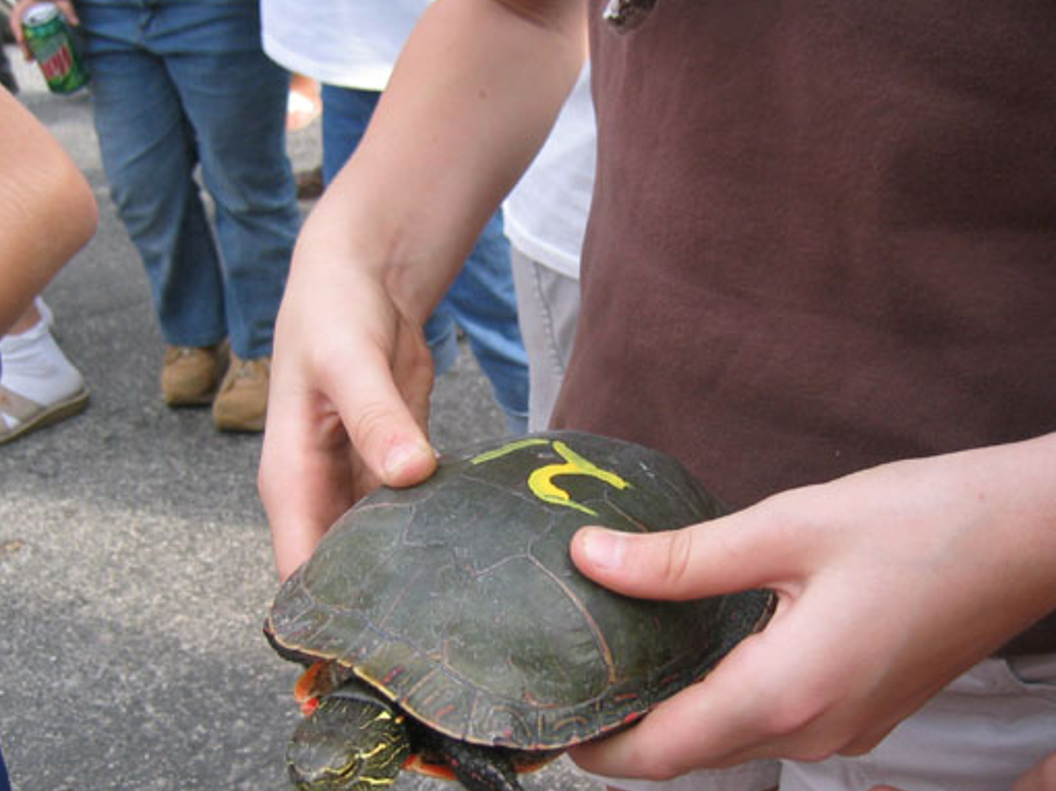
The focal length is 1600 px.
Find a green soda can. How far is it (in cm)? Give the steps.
Location: (54, 48)
Edge pixels: (34, 5), (73, 90)
Apparent size = √((73 - 34)² + (90 - 5)²) = 94 px
Actual size ≈ 12.0 cm
Depth = focal length × actual size / apparent size = 1600 × 12.0 / 94 = 204.3 cm
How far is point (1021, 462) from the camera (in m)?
1.068
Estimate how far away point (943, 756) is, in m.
1.183
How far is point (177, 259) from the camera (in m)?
2.221
